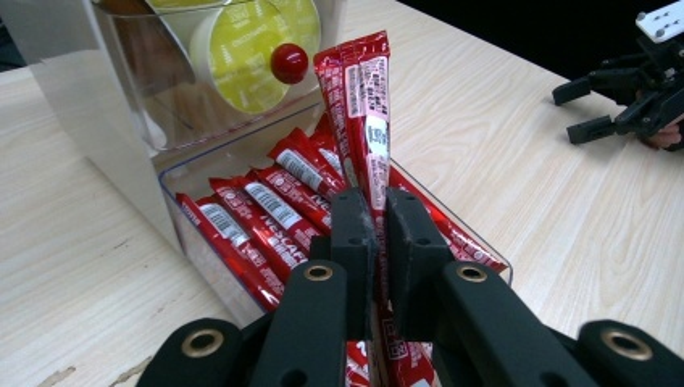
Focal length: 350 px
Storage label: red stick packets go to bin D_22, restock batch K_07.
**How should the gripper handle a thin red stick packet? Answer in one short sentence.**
Grip it gently so the wrapper doesn't tear or burst.

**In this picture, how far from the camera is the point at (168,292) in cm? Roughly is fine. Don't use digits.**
twenty-two centimetres

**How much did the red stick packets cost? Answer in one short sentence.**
I can't tell the price of the packets from the photo.

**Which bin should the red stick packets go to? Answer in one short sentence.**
The red stick packets should go to bin D_22.

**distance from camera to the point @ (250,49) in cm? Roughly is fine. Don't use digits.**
sixteen centimetres

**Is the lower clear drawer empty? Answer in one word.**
No

